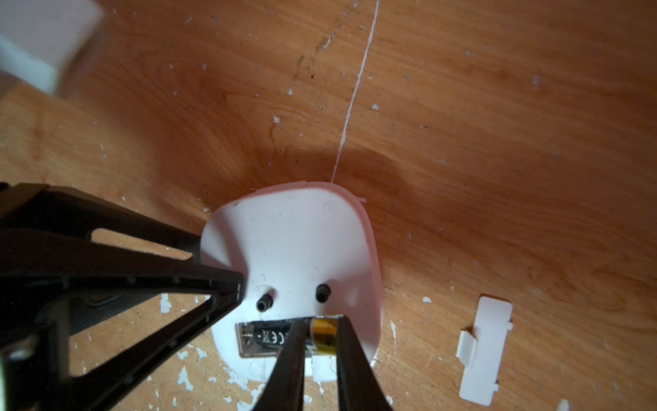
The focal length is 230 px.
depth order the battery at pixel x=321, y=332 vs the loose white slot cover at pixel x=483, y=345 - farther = the loose white slot cover
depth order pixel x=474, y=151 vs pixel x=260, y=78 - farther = pixel x=260, y=78
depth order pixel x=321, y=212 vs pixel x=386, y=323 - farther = pixel x=386, y=323
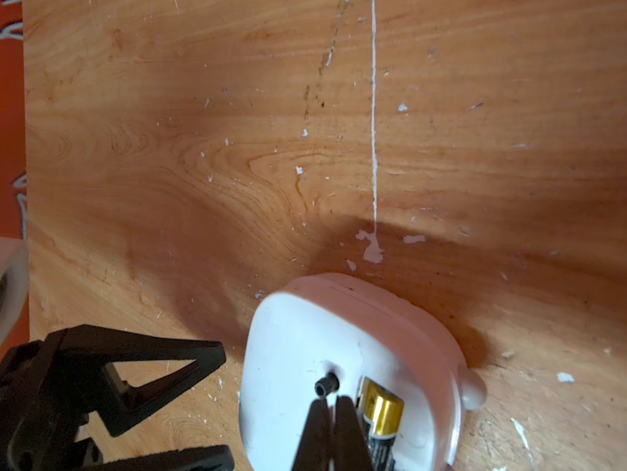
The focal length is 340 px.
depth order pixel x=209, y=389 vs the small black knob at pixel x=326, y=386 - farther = pixel x=209, y=389
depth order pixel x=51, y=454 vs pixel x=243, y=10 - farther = pixel x=243, y=10
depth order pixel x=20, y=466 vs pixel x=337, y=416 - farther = pixel x=20, y=466
